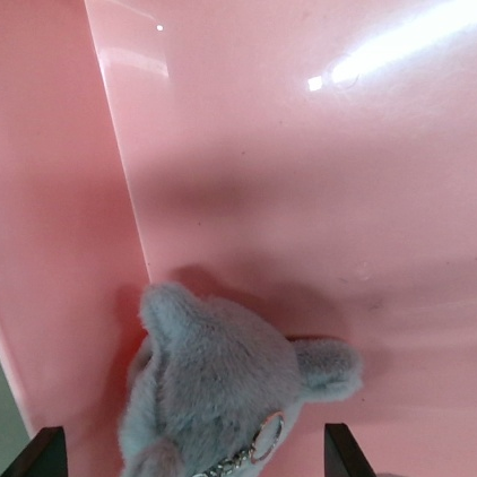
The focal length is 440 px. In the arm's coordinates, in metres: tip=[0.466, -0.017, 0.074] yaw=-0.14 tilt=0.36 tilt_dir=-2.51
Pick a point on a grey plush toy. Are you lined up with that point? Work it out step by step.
Grey plush toy: at (219, 387)
Where the gripper would land: (199, 424)
Gap right in the image ≈ 0.006 m
Gap up in the image ≈ 0.010 m
Image right, in the arm's axes = (cos(yaw), sin(yaw)) = (cos(-0.14), sin(-0.14)) = (0.990, -0.140)
Image up, in the arm's axes = (-sin(yaw), cos(yaw)) = (0.140, 0.990)
Move = gap right × image right + gap up × image up = 0.006 × (0.990, -0.140) + 0.010 × (0.140, 0.990) = (0.007, 0.009) m
New position = tip + move = (0.466, -0.017) + (0.007, 0.009) = (0.473, -0.008) m
Distance to move = √(0.007² + 0.009²) = 0.011 m
Lined up (within 0.02 m)? 0.011 < 0.02, so yes
